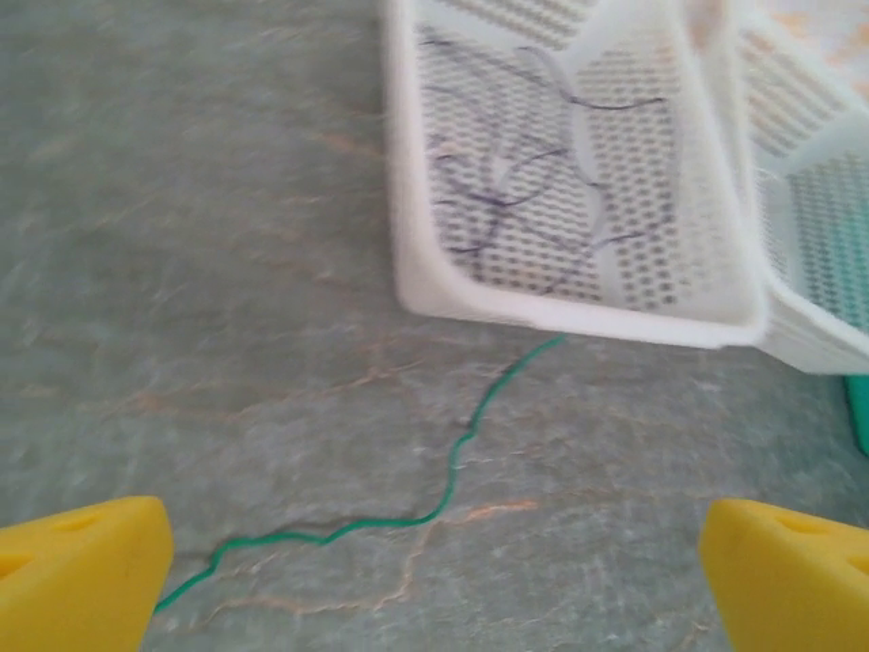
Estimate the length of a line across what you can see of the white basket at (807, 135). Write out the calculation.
Actual span ≈ 34.0 cm
Opposite edges: (797, 41), (797, 367)
Apparent span = 367 - 41 = 326 px
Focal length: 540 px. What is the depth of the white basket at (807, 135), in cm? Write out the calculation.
Distance = focal length · actual span / apparent span = 540 · 34.0 / 326 = 56.3 cm
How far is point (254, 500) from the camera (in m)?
0.27
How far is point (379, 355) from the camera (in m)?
0.33
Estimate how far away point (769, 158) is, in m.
0.64
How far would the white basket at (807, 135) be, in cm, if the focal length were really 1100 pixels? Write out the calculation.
Distance = focal length · actual span / apparent span = 1100 · 34.0 / 326 = 114.7 cm
